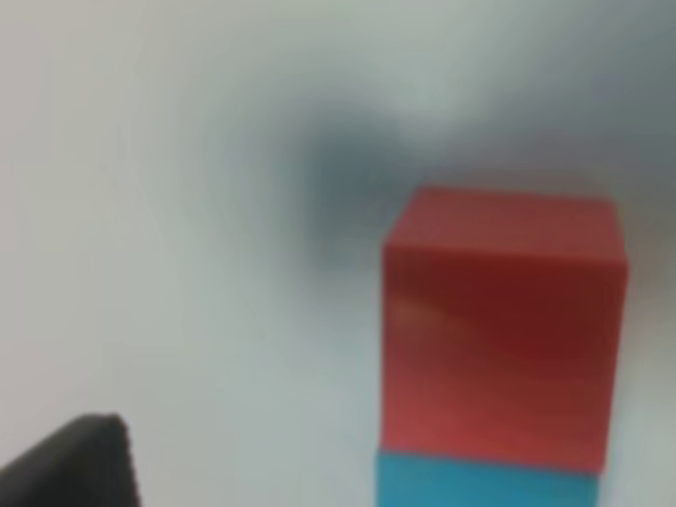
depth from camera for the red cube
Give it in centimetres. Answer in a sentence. The camera sees the red cube at a depth of 14.7 cm.
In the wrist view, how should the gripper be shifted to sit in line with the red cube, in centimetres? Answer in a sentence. For a straight-on approach to the red cube, shift the end effector 0.6 cm right and 0.5 cm up.
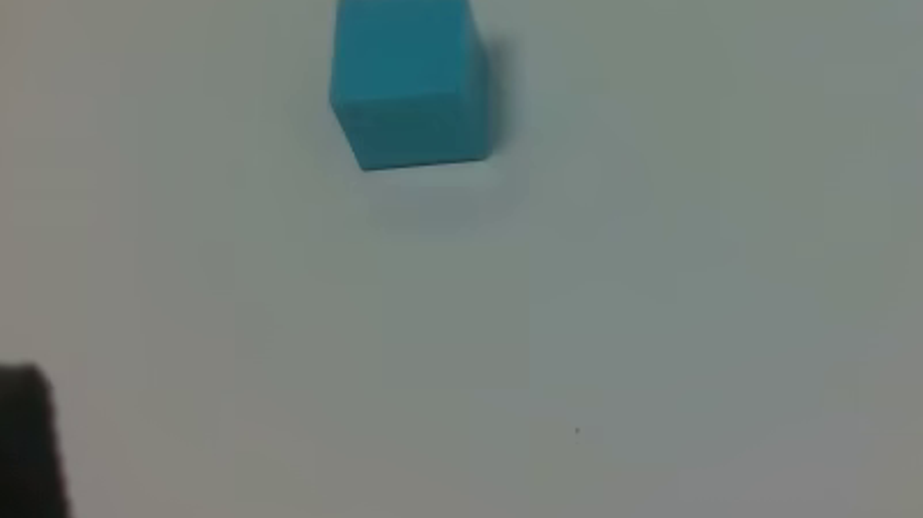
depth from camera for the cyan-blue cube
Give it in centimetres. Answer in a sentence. The camera sees the cyan-blue cube at a depth of 40.4 cm.
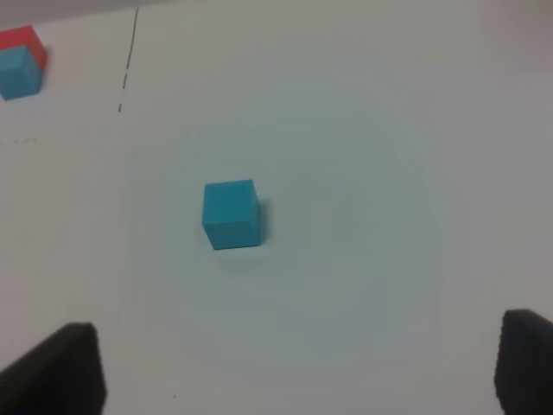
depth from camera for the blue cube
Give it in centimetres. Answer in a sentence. The camera sees the blue cube at a depth of 40.5 cm.
